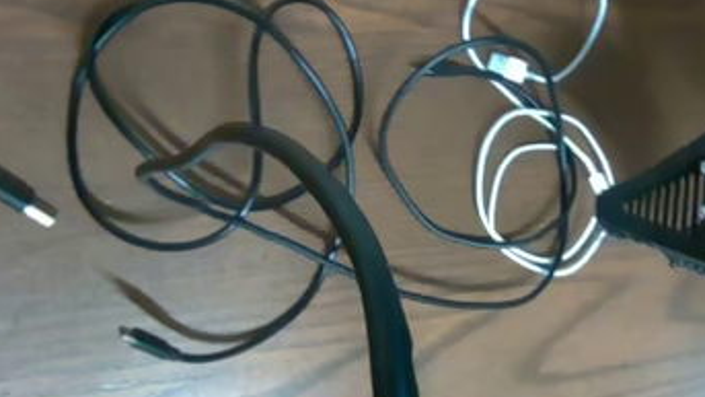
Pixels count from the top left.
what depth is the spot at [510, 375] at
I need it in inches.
Approx. 16.5 inches

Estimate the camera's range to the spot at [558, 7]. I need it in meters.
Approx. 0.457 meters

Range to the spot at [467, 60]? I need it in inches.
Approx. 16.8 inches

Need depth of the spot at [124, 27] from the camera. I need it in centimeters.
Approx. 35.7 centimeters

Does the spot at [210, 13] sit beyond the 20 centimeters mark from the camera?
Yes

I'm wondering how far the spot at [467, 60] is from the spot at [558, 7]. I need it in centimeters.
Approx. 8.7 centimeters

